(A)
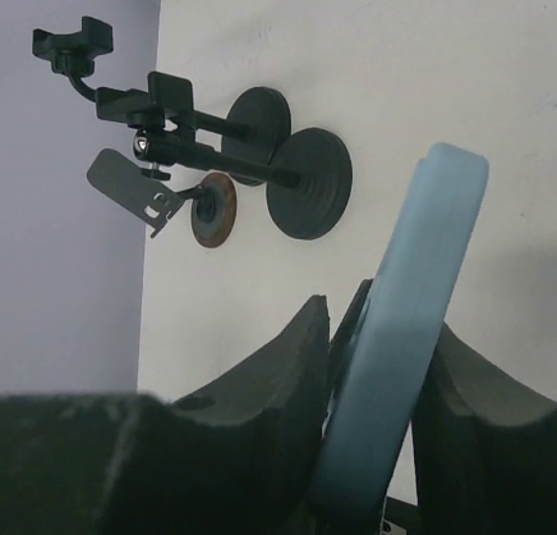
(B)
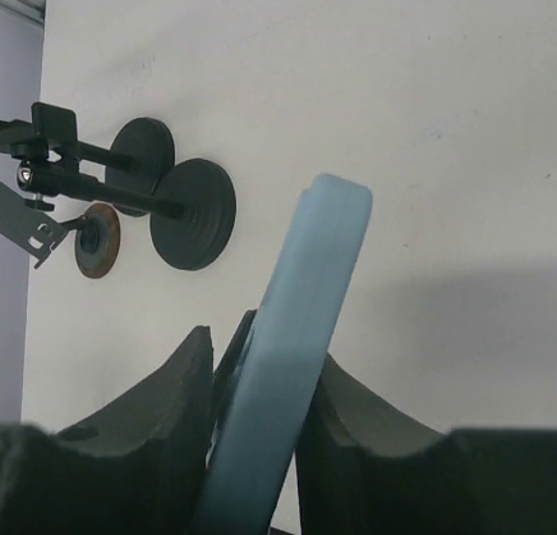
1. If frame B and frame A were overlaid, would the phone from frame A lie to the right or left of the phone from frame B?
right
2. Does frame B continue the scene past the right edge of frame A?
yes
